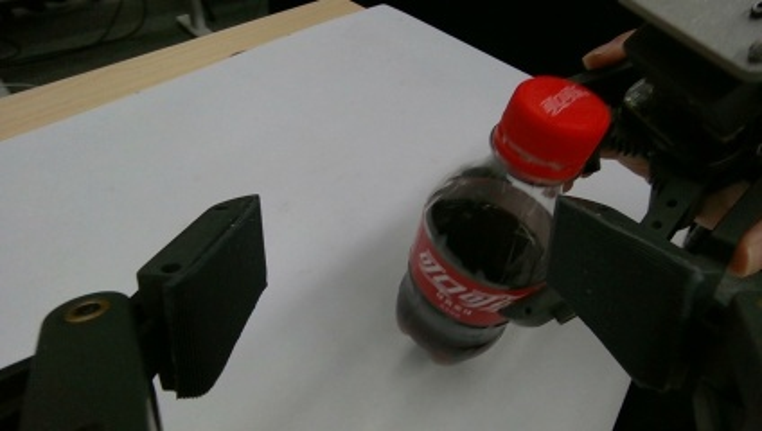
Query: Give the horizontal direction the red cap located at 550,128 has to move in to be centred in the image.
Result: left
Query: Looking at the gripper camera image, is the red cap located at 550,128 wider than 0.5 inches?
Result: yes
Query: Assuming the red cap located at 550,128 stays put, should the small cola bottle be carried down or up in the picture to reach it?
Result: up
